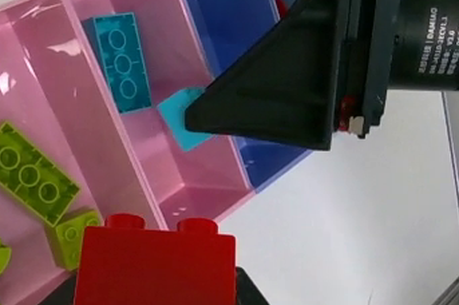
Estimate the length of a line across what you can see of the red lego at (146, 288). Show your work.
Physical span ≈ 3.2 cm
Edges: (76, 284), (234, 293)
Apparent span = sqrt((234 - 76)^2 + (293 - 284)^2) = 158 px
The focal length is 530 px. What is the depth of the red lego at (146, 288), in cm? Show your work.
Distance = focal length * physical span / apparent span = 530 * 3.2 / 158 = 10.7 cm
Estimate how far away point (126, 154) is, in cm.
30.2
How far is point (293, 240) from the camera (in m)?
0.50
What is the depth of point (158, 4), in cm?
32.7
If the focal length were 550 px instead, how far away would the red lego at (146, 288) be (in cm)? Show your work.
Distance = focal length * physical span / apparent span = 550 * 3.2 / 158 = 11.1 cm
